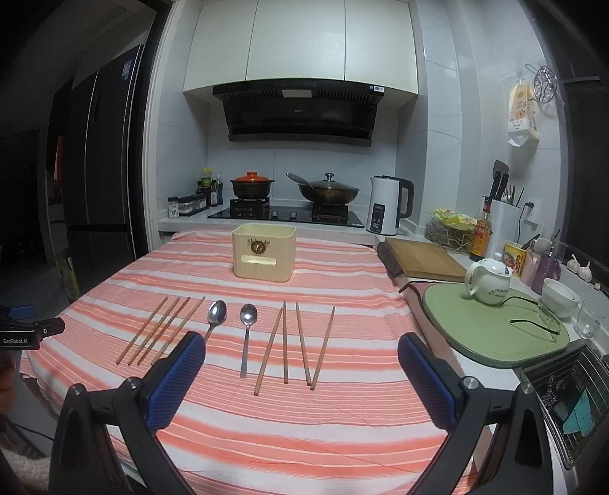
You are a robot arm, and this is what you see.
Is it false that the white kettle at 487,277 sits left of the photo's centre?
Yes.

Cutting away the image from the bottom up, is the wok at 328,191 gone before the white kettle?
No.

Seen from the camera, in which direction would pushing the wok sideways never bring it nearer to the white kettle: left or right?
Left.

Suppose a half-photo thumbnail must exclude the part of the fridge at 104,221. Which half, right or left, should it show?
Right.

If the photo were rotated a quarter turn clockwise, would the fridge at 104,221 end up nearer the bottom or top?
Top.

